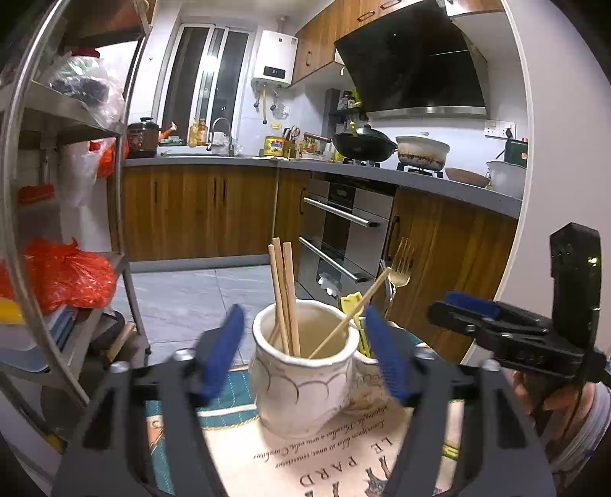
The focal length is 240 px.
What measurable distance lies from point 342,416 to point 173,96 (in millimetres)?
2397

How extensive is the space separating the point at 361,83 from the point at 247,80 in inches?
43.28

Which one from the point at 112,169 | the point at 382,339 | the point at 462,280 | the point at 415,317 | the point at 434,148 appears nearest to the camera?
the point at 382,339

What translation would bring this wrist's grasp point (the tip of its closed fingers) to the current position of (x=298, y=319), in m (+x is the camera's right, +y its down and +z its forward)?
(-0.004, 0.028, 0.081)

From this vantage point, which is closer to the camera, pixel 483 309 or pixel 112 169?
pixel 483 309

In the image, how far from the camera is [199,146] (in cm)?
172.6

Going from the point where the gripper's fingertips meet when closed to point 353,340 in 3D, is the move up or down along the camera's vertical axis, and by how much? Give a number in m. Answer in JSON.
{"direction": "down", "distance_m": 0.033}

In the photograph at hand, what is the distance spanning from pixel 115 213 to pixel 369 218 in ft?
2.87

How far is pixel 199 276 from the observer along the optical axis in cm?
148.9

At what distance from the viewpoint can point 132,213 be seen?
122.5 centimetres

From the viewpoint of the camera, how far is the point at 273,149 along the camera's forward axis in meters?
1.77

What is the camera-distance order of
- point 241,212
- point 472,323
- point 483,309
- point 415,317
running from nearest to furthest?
point 472,323 < point 483,309 < point 415,317 < point 241,212

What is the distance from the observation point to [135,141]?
113.3cm

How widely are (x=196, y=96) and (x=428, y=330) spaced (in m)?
2.36

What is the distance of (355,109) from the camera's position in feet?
4.71

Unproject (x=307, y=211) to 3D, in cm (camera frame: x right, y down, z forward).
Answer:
(2.2, -20.8, 123.0)

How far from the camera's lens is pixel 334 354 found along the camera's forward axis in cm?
19.4

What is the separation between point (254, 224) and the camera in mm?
1639

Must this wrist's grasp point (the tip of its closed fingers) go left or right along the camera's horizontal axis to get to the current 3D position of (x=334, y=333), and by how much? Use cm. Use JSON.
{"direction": "right", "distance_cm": 2.7}

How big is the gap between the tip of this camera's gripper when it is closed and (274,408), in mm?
98

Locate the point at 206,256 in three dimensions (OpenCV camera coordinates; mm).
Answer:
(-680, 37, 1565)

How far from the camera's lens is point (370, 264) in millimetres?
817

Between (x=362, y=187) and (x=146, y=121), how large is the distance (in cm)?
152.0

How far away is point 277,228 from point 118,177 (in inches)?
46.39

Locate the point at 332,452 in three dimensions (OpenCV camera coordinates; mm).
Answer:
(31, 207, 175)

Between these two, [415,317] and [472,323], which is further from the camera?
[415,317]

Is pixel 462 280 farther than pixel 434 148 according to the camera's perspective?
No
